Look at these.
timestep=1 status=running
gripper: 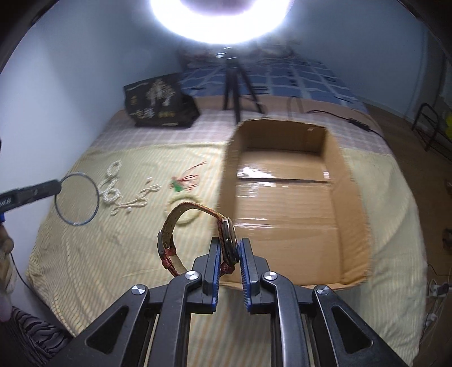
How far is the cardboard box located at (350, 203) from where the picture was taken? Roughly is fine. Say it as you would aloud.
Nineteen centimetres.

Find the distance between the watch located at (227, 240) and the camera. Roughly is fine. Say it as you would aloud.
Eleven centimetres.

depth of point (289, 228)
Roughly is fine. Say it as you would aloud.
Twenty-three centimetres.

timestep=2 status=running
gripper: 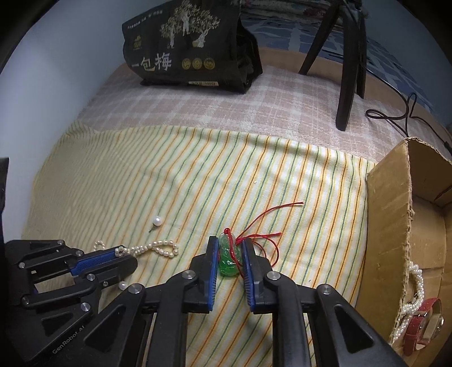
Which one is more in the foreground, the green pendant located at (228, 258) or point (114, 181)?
The green pendant located at (228, 258).

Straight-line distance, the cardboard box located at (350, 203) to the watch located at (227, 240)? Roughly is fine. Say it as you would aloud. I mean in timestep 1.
Eighteen centimetres.

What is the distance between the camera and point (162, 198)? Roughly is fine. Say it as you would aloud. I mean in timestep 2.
Fifteen centimetres.

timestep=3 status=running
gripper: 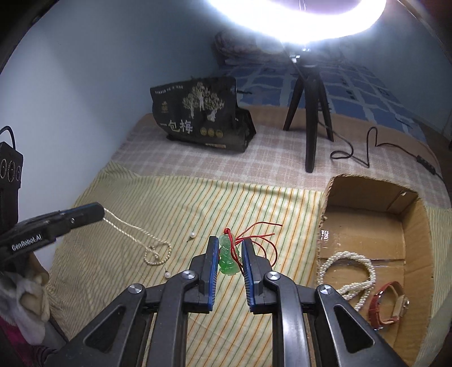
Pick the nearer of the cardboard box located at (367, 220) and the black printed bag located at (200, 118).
The cardboard box.

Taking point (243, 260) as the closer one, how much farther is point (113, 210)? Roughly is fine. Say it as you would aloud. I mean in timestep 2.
Five centimetres.

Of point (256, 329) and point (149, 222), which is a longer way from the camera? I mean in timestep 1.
Point (149, 222).

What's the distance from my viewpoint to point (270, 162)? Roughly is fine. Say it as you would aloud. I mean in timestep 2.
Fifteen centimetres.

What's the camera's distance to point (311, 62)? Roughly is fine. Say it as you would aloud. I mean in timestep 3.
Eighteen centimetres.

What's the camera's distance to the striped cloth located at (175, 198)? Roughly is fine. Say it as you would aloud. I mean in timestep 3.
Thirty centimetres.

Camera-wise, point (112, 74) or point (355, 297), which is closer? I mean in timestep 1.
Point (355, 297).

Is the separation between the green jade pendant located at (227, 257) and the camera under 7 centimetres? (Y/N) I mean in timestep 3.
N.

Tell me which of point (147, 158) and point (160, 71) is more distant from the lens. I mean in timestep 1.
Point (160, 71).

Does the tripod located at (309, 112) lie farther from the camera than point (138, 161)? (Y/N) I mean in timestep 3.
N.

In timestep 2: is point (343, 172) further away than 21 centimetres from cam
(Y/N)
N.

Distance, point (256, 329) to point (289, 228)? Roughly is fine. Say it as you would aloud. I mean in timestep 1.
Fourteen centimetres.

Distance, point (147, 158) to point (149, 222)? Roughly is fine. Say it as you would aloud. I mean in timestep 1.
Seventeen centimetres.

